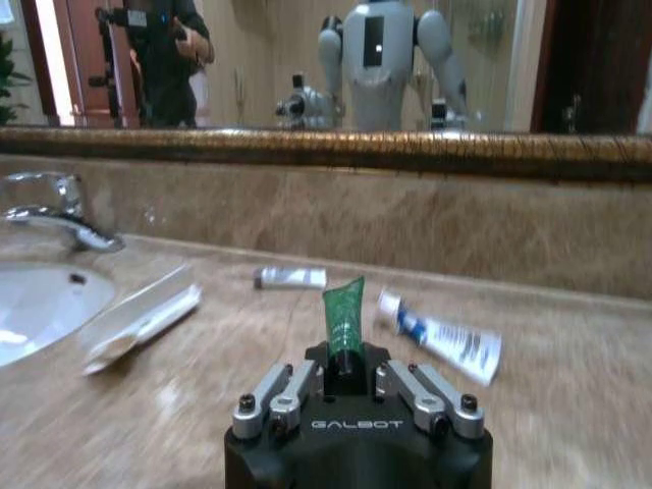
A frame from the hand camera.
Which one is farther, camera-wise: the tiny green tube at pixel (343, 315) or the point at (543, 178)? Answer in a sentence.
Of the tiny green tube at pixel (343, 315) and the point at (543, 178), the camera is farther from the point at (543, 178).
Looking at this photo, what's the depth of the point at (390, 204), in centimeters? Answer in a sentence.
Looking through the camera, the point at (390, 204) is about 51.9 cm away.
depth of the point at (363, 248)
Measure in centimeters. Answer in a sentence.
In camera coordinates, the point at (363, 248) has a depth of 54.7 cm.
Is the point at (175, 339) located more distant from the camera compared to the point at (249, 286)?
no
